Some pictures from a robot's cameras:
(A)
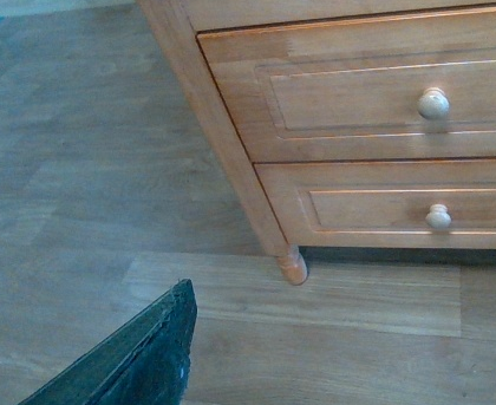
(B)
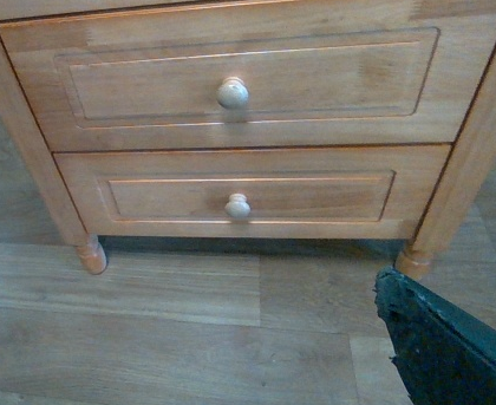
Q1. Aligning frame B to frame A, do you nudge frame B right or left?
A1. right

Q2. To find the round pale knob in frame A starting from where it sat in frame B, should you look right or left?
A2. right

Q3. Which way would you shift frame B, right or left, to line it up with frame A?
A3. right

